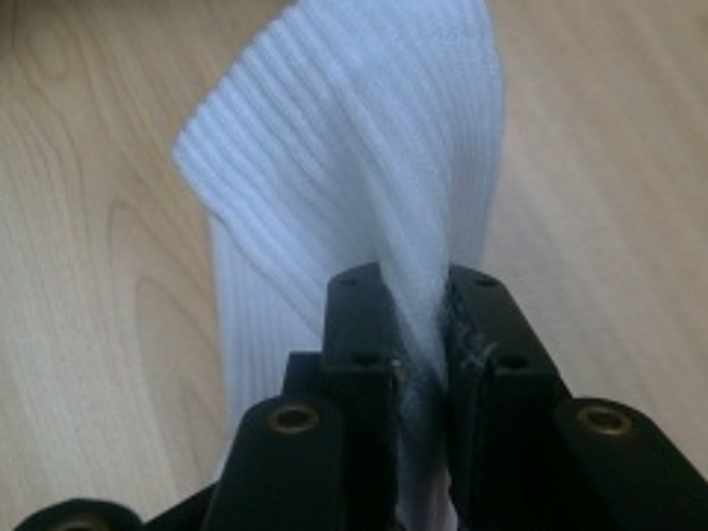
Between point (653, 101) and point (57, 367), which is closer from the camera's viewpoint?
point (57, 367)

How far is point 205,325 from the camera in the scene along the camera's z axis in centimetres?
20.0

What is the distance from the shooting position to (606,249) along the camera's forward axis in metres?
0.214

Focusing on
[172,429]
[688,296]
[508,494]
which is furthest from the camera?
[688,296]

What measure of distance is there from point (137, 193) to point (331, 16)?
5.04 inches

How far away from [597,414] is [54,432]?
0.549 ft

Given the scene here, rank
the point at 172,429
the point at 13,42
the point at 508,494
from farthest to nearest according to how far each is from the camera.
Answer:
the point at 13,42 > the point at 172,429 > the point at 508,494

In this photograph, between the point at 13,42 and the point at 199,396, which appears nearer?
the point at 199,396

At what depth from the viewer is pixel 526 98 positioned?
0.759 ft

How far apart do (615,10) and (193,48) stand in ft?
0.518

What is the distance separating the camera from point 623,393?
0.650 feet

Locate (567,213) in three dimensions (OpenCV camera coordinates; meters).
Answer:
(0.072, -0.017, 0.217)

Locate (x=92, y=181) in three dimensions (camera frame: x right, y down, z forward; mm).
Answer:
(-88, -28, 214)

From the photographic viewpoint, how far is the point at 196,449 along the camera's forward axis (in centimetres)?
18.8

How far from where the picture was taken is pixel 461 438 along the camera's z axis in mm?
84

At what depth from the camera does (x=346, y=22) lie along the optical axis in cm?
10.7

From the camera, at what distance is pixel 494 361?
7.8cm

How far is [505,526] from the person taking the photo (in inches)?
3.14

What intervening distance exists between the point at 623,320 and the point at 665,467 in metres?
0.153

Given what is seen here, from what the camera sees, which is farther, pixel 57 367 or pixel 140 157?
pixel 140 157

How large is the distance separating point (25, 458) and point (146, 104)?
12.2cm

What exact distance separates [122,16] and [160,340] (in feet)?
0.404

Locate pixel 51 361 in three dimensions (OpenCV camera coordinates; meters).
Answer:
(-0.093, 0.030, 0.194)
